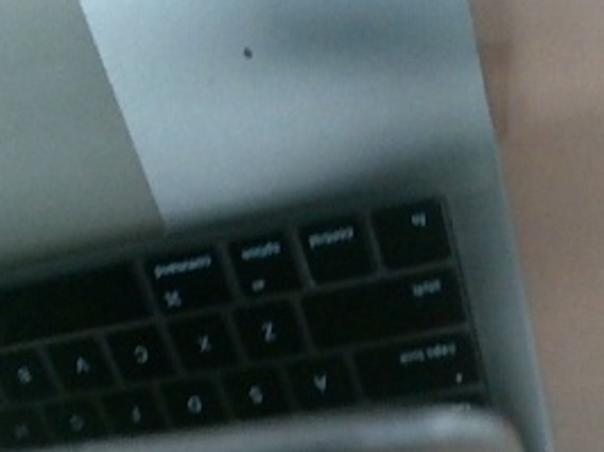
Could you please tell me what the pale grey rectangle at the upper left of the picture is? a laptop trackpad
How far off is the keyboard at x=82, y=367 from whoever took this picture, in cm? Digits only. 24.3
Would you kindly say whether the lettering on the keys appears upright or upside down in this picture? upside down
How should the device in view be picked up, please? Gently, supporting it from underneath
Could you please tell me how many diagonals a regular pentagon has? A regular pentagon has five diagonals.
